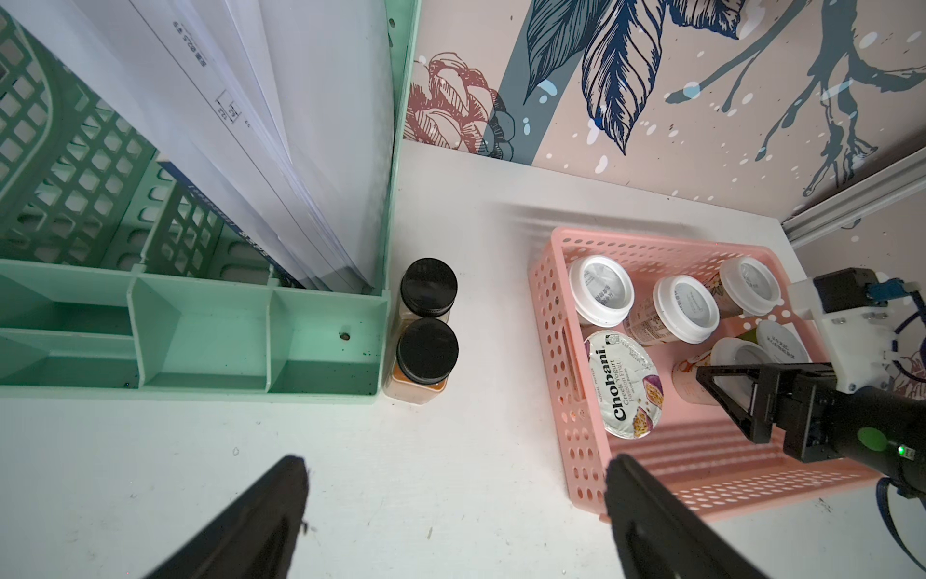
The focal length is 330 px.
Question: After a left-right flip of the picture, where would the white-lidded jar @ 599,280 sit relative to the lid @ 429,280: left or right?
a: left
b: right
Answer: a

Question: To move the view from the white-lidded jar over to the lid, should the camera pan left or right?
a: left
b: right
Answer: a

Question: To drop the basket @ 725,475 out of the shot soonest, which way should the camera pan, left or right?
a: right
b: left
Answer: b

